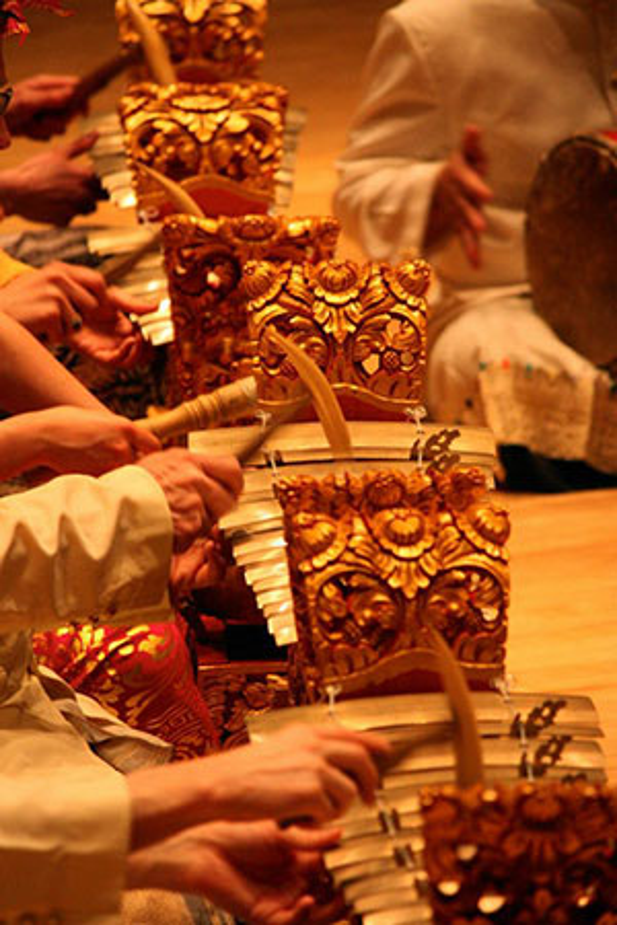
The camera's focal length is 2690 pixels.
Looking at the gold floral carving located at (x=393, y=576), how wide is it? 22 cm
